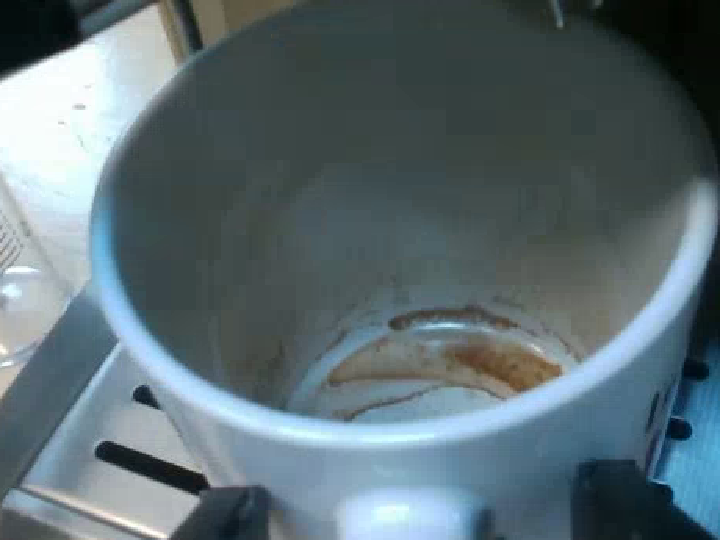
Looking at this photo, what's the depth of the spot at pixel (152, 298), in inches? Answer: 5.6in
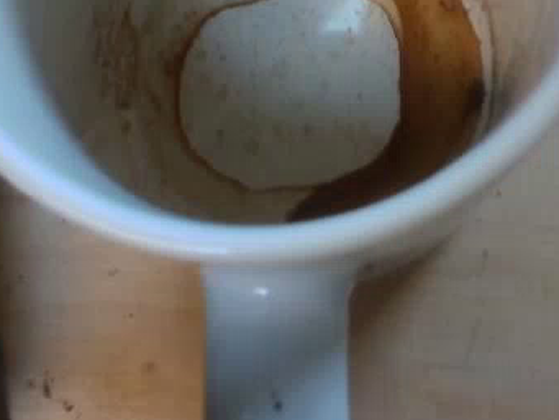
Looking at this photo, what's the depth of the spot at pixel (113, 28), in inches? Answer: 6.9in
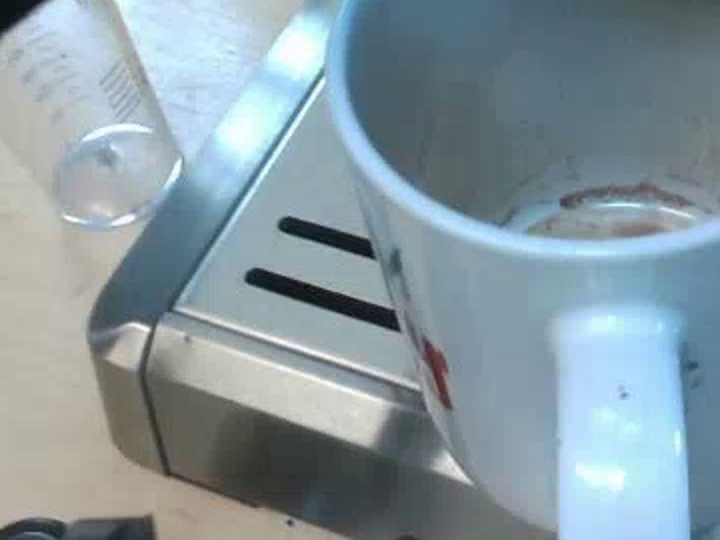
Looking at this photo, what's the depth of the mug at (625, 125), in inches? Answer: 9.1in
